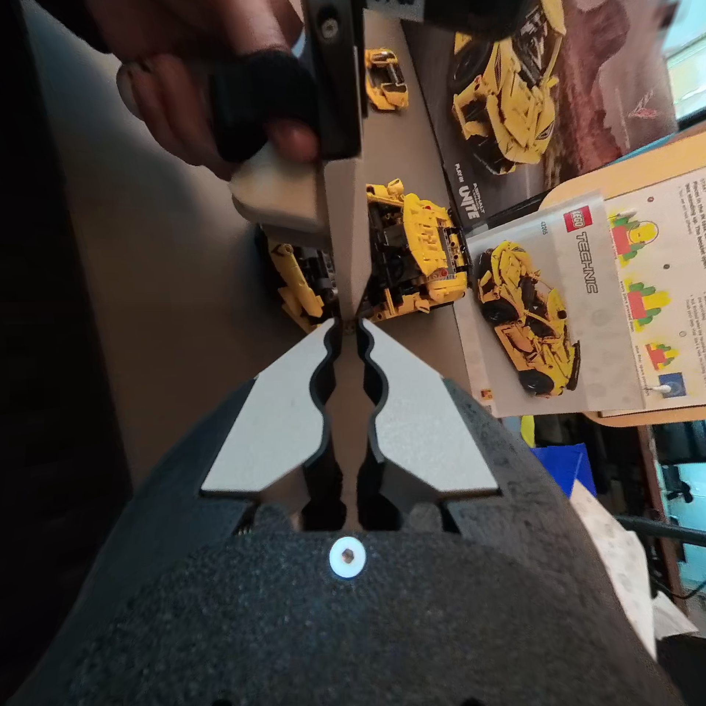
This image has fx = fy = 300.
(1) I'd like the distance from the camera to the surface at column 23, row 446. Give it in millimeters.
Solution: 115 mm
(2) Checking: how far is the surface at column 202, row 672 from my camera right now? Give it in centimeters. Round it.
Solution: 4 cm
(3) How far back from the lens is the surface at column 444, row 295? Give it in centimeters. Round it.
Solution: 33 cm
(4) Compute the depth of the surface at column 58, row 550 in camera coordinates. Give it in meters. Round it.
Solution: 0.12 m
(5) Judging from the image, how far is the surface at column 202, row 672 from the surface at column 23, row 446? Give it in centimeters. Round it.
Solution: 13 cm
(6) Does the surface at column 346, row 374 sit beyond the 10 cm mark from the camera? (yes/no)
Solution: yes
